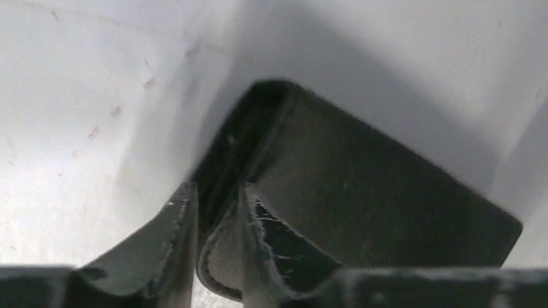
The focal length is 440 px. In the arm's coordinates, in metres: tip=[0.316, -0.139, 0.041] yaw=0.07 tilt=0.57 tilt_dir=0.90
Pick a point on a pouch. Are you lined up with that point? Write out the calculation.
Pouch: at (377, 199)
Going straight down, the gripper lands at: (185, 151)
Error right in the image ≈ 0.096 m
Error up in the image ≈ -0.043 m
Image right, in the arm's axes = (cos(yaw), sin(yaw)) = (cos(0.07), sin(0.07)) = (0.998, 0.070)
Image up, in the arm's axes = (-sin(yaw), cos(yaw)) = (-0.070, 0.998)
Move = error right × image right + error up × image up = 0.096 × (0.998, 0.070) + (-0.043) × (-0.070, 0.998) = (0.099, -0.036) m
New position = tip + move = (0.316, -0.139) + (0.099, -0.036) = (0.415, -0.175) m
Length of the move = √(0.099² + (-0.036)²) = 0.105 m
Lined up (within 0.02 m)? 0.105 ≥ 0.02, so no
